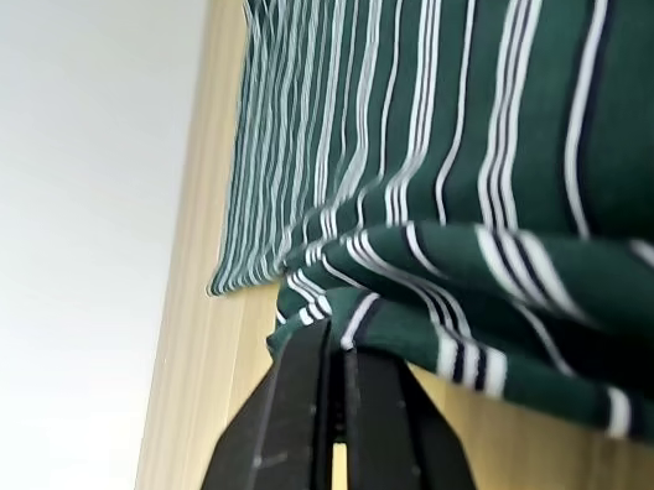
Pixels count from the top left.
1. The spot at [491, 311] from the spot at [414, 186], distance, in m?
~0.065m
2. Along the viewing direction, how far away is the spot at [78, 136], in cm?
61.1cm or so.
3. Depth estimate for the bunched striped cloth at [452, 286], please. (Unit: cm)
That's 9.1cm.
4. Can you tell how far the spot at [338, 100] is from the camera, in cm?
Maybe 22.3cm.
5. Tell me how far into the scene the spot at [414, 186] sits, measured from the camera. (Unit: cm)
It's about 13.9cm away.
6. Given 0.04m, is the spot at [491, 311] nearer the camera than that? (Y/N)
N
